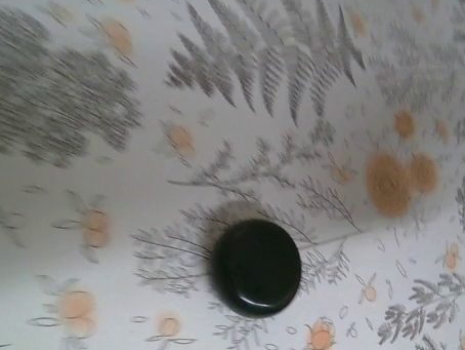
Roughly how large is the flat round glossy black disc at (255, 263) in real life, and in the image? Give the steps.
True span ≈ 4.7 cm
Endpoints: (255, 219), (255, 316)
Span in pixels = 316 - 219 = 97 px
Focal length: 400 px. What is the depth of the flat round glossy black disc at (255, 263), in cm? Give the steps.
Depth = focal length × true span / span in pixels = 400 × 4.7 / 97 = 19.4 cm
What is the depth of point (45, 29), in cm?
18.0
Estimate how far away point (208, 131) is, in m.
0.213
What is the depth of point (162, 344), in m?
0.182
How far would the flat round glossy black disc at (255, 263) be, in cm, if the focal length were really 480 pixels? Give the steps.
Depth = focal length × true span / span in pixels = 480 × 4.7 / 97 = 23.3 cm
